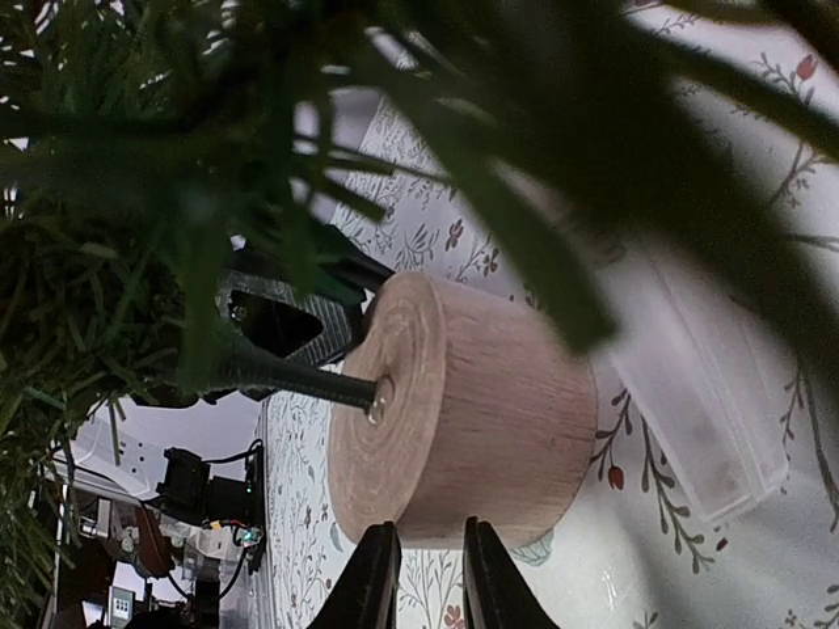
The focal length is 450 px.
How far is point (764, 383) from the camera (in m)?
0.072
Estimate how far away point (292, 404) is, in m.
0.486
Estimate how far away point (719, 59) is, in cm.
9.5
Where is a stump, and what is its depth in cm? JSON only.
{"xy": [479, 426], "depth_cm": 9.7}
